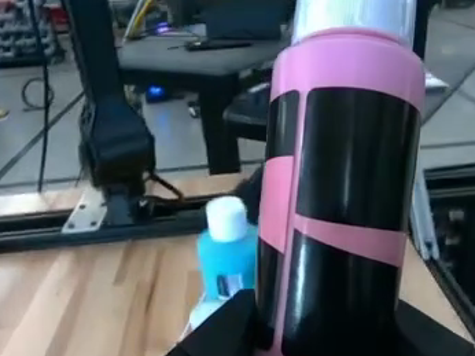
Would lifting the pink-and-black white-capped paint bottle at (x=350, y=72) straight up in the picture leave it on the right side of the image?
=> yes
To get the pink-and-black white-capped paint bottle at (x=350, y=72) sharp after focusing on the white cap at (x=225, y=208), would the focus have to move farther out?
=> no
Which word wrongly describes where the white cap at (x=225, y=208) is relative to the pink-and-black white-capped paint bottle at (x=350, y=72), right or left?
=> right
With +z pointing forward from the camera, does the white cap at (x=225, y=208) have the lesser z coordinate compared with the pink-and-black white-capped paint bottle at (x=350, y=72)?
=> no
